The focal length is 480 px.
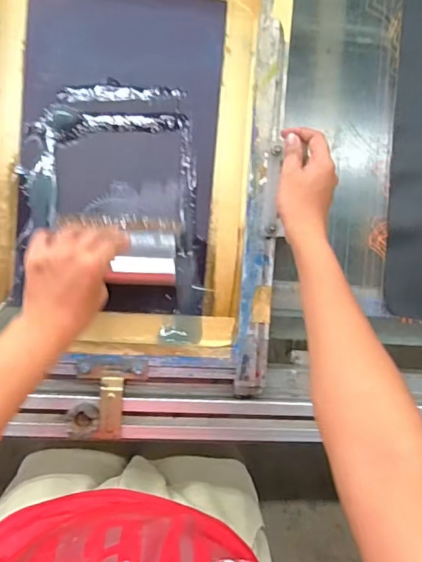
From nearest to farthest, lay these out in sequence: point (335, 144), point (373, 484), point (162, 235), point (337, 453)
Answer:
point (373, 484), point (337, 453), point (162, 235), point (335, 144)

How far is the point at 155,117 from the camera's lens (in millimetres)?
600

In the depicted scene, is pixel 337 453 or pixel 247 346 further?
pixel 247 346

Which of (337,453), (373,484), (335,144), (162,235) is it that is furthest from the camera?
(335,144)

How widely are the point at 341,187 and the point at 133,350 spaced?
340 mm

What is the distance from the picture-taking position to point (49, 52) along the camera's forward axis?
587 millimetres

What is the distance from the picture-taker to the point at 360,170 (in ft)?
2.063

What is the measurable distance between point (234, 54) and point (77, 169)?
0.243 m

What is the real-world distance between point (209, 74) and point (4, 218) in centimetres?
30.7

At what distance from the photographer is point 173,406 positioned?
1.957ft

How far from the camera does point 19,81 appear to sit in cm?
58.1

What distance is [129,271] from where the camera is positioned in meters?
0.513

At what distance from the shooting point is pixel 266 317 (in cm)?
59.8

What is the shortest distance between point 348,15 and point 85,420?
0.615 m

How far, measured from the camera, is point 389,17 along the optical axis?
62.4 cm

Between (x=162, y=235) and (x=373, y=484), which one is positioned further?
(x=162, y=235)

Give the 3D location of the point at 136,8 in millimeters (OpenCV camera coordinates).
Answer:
(-92, -341, 606)

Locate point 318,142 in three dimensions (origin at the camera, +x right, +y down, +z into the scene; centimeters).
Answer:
(12.2, -15.8, 54.9)

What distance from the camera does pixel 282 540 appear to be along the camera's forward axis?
2.509 feet

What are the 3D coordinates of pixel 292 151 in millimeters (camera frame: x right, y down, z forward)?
(92, -148, 548)

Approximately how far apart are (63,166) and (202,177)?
16.9 centimetres

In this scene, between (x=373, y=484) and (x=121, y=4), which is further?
(x=121, y=4)

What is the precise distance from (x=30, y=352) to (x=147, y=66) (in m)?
0.380
